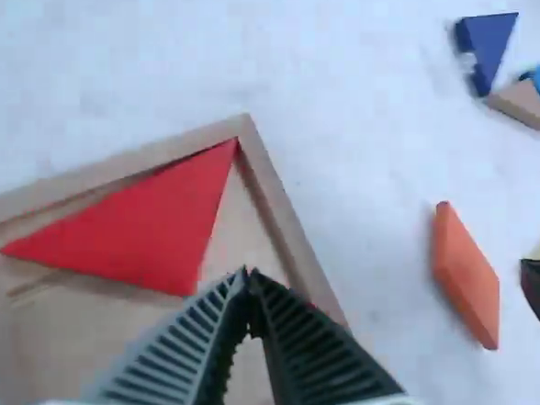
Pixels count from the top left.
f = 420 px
### Estimate the distance from the camera to the dark blue triangle seen at x=487, y=41. Answer in mm. A rough figure will do.
219

### Guess how far the point at x=346, y=271 is from the lens. Answer in mm. A rough figure will do.
179

### Which is further into the scene, the square wooden tray seen at x=284, y=221 or the red triangle seen at x=132, y=231?
square wooden tray

### How distant is the dark blue triangle seen at x=487, y=41 from the red triangle seen at x=132, y=231 (mm)? A rough figure will do.
200

### Quick check: how far is the point at x=413, y=338 from the square wooden tray seen at x=284, y=221 (mm)? A rough figure will do.
77

